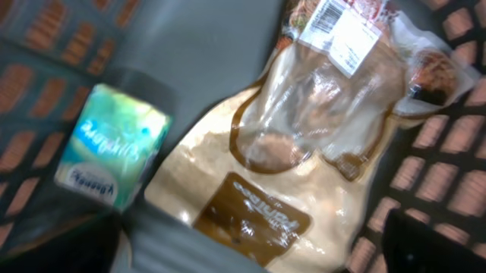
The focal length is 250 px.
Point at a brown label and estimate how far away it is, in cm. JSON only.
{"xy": [247, 220], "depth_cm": 18.8}
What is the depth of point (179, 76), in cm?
19.4
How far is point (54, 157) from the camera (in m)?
0.17
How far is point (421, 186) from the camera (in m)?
0.17
